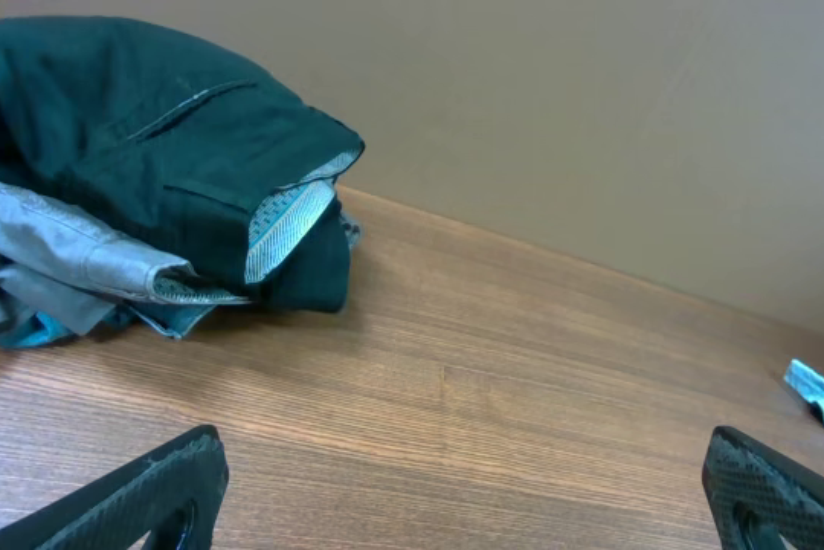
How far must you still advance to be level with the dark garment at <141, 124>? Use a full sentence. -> Only counting the approach direction, the dark garment at <141, 124> is forward of the fingertip plane by 0.243 m.
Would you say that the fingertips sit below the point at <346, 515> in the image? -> No.
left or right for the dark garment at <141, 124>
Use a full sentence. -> Aligning the TCP with the dark garment at <141, 124> requires a shift to the left.
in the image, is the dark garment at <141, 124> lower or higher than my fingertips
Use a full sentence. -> In the image, the dark garment at <141, 124> appears higher than the fingertips.
